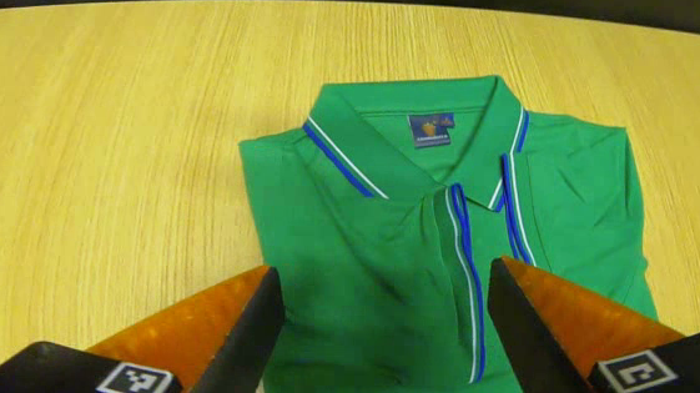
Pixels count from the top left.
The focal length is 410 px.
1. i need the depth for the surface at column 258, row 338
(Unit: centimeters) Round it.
Approx. 13cm.
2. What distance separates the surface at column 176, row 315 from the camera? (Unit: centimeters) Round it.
Approx. 12cm.
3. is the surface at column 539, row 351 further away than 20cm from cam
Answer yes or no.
No.
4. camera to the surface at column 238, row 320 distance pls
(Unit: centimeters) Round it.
Approx. 12cm.
